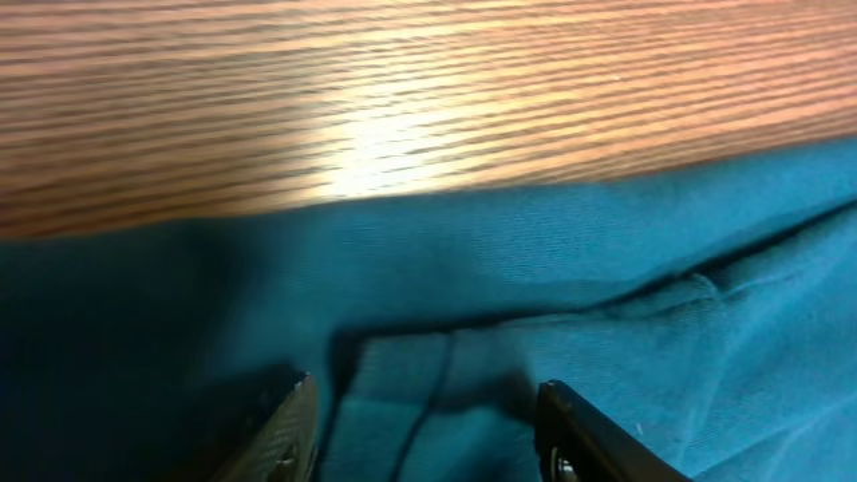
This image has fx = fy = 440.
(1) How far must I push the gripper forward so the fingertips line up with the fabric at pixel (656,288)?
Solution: Roughly 5.7 cm
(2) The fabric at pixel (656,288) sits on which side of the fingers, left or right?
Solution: Right
